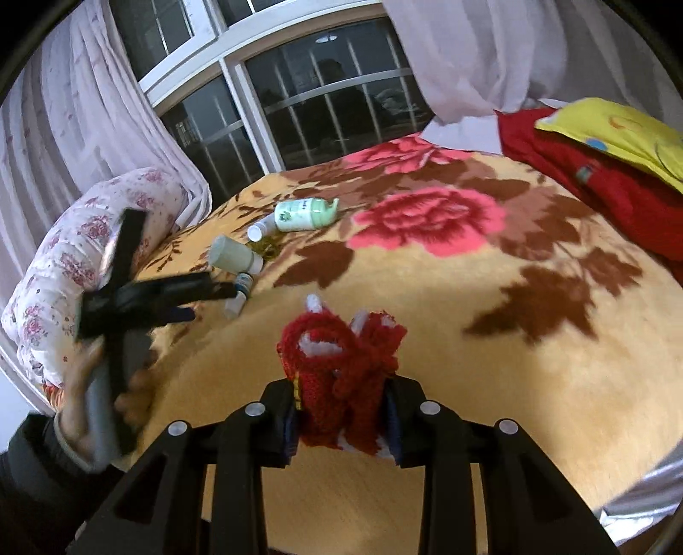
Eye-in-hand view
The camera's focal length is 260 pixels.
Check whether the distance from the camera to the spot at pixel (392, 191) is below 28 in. Yep
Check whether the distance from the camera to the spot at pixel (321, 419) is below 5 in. Yep
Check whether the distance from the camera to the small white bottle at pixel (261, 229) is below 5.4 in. Nope
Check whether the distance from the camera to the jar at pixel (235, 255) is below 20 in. Yep
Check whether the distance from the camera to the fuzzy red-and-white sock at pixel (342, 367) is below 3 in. Nope
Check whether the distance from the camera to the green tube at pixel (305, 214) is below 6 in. Nope
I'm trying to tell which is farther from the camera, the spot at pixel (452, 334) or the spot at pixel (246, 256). The spot at pixel (246, 256)
